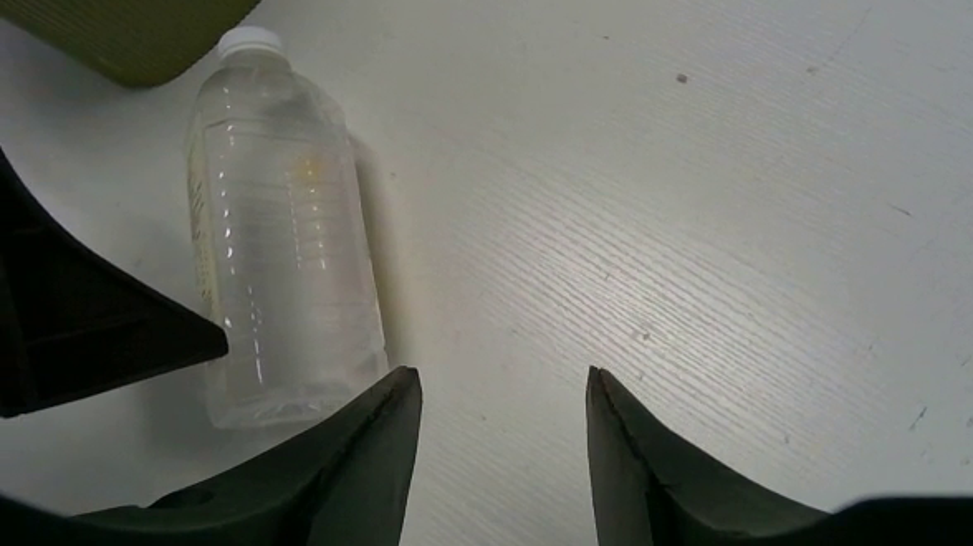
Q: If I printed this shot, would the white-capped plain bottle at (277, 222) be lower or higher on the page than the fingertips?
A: higher
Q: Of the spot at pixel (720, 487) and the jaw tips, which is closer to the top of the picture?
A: the jaw tips
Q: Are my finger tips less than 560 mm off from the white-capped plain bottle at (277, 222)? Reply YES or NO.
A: YES
